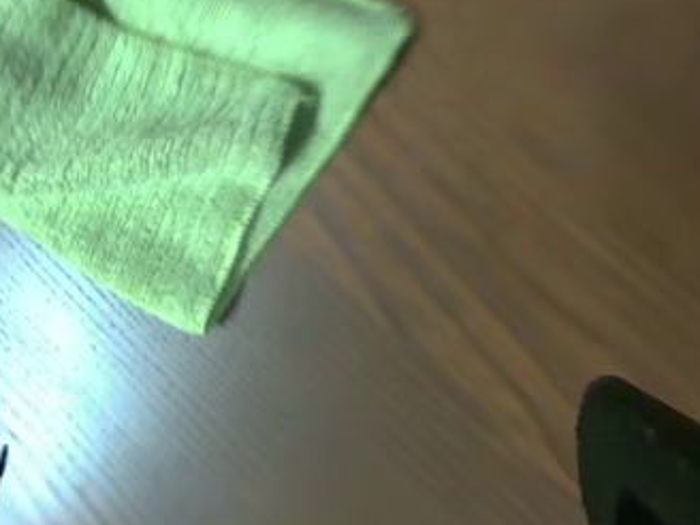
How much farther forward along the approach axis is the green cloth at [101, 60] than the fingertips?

About 224mm.

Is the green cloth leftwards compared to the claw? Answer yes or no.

Yes.

